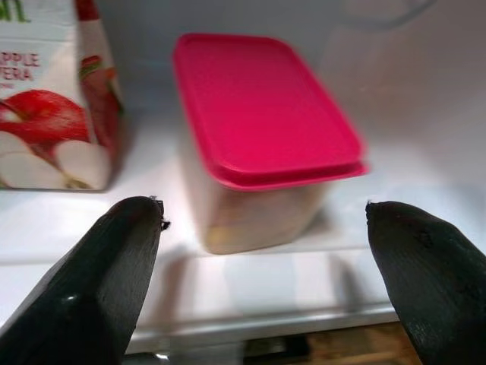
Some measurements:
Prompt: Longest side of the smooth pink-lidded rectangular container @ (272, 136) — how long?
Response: 10.8 cm, roughly.

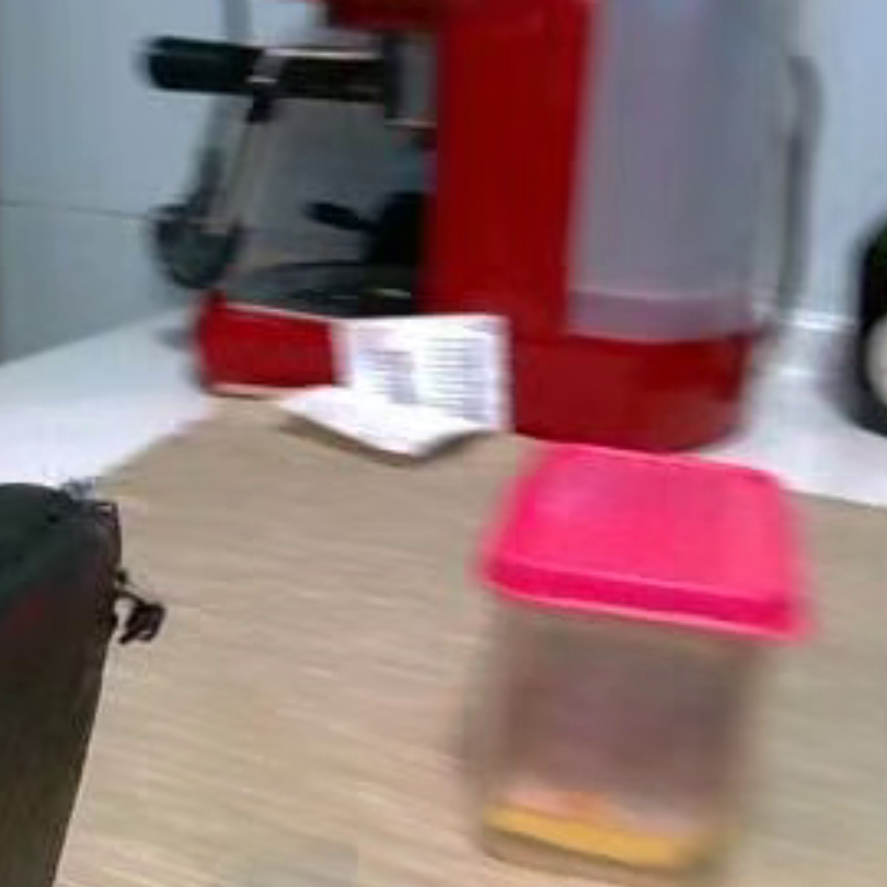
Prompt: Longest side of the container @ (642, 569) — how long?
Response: 9.4 cm, roughly.

